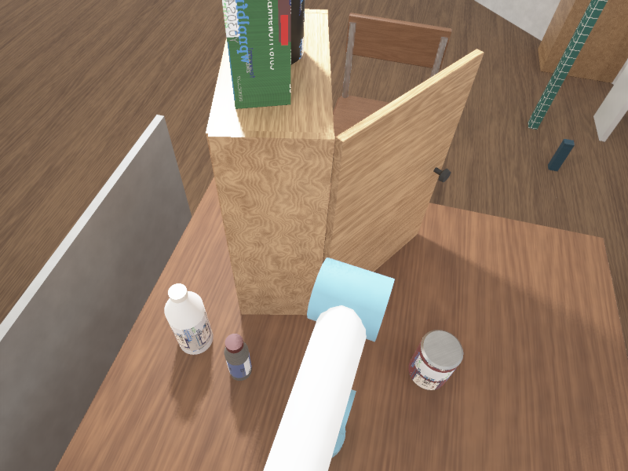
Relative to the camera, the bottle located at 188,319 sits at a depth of 75.8 centimetres.
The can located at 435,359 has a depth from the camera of 75.7 centimetres.
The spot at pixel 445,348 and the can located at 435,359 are 3.0 centimetres apart.
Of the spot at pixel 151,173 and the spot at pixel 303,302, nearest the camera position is the spot at pixel 303,302.
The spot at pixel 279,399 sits 81.4 centimetres from the camera.
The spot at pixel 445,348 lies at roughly 77.1 centimetres from the camera.
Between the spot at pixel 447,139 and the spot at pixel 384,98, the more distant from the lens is the spot at pixel 384,98.
